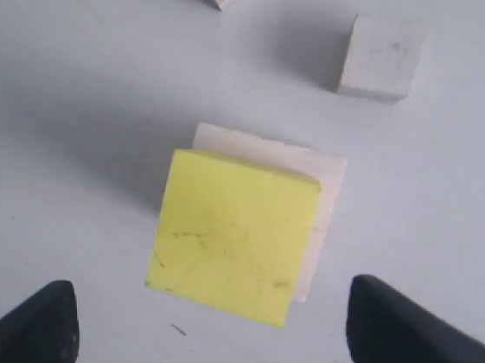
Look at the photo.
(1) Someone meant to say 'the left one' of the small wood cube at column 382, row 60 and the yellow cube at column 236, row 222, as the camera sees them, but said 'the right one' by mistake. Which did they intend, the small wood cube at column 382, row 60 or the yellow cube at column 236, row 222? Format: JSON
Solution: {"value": "the yellow cube"}
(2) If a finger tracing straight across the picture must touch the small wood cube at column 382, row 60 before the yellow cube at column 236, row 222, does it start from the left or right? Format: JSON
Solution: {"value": "right"}
